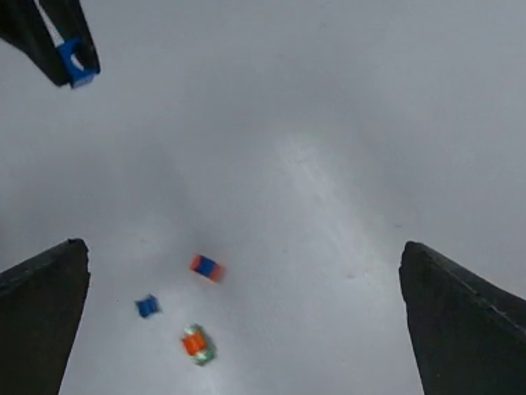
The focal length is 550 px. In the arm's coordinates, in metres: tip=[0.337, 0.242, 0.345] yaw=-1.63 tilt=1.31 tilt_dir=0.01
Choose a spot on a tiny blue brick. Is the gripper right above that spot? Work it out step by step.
Tiny blue brick: pixel (147, 306)
Going straight down, the gripper lands at: (359, 373)
Gap right in the picture ≈ -0.188 m
Gap up in the picture ≈ 0.062 m
Picture right, in the arm's axes = (cos(yaw), sin(yaw)) = (cos(-1.63), sin(-1.63)) = (-0.059, -0.998)
Picture up, in the arm's axes = (-sin(yaw), cos(yaw)) = (0.998, -0.059)
Move = gap right * picture right + gap up * picture up = -0.188 * (-0.059, -0.998) + 0.062 * (0.998, -0.059) = (0.073, 0.184) m
Goal = tip + move = (0.337, 0.242) + (0.073, 0.184) = (0.410, 0.426) m
Length of the move = sqrt(0.073^2 + 0.184^2) = 0.198 m
Lined up (within 0.02 m)? 0.198 >= 0.02, so no
